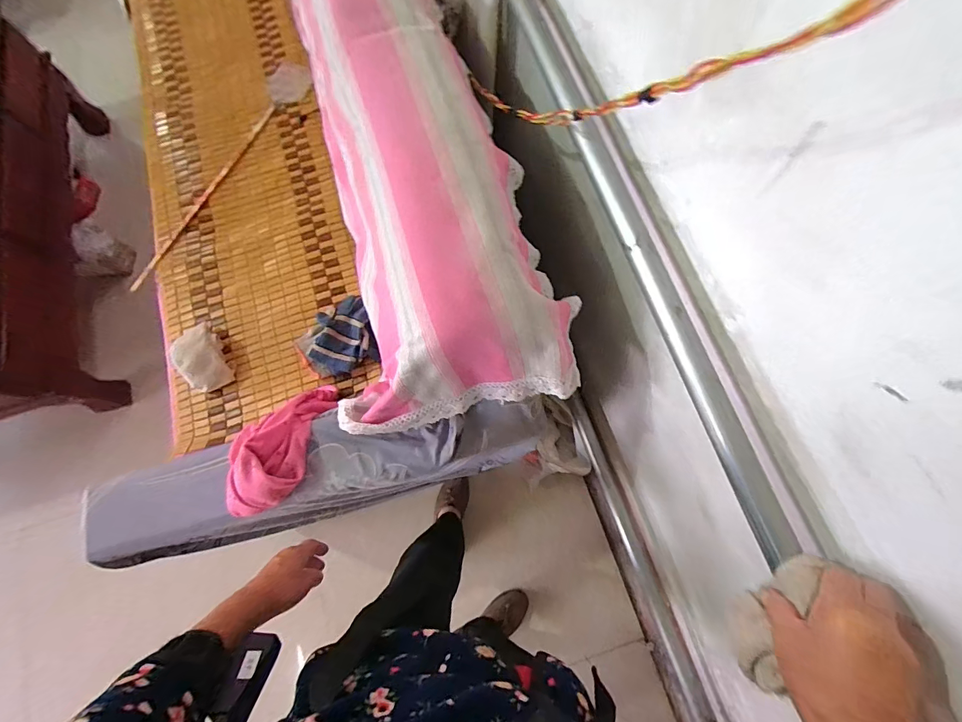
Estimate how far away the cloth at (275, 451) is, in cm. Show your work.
Endpoints: (335, 387), (231, 514)
Physical size ~ 27.6 cm
Size in pixels = sqrt((335 - 231)**2 + (514 - 387)**2) = 164 px
Focal length ~ 400 px
Depth = focal length * physical size / size in pixels = 400 * 27.6 / 164 = 67.3 cm
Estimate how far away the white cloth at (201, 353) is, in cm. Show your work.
Endpoints: (186, 329), (216, 391)
Physical size ~ 14.4 cm
Size in pixels = sqrt((216 - 186)**2 + (391 - 329)**2) = 69 px
Depth = focal length * physical size / size in pixels = 400 * 14.4 / 69 = 83.5 cm
